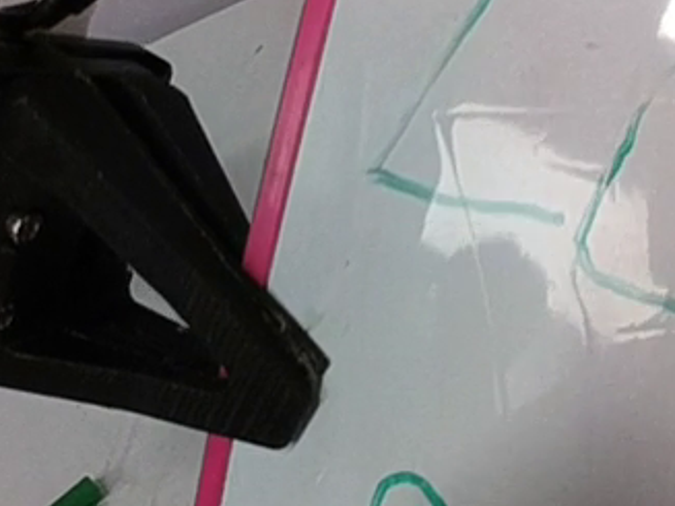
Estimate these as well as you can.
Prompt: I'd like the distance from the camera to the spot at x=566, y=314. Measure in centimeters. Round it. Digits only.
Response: 10

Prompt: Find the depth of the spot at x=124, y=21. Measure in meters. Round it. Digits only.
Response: 0.57

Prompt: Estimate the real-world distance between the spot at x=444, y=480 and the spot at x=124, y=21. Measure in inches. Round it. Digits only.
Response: 21

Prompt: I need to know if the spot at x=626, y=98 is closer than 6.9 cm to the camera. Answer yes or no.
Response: No.

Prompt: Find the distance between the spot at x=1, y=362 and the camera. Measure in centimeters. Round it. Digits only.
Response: 13

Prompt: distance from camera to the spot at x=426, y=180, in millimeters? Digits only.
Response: 114

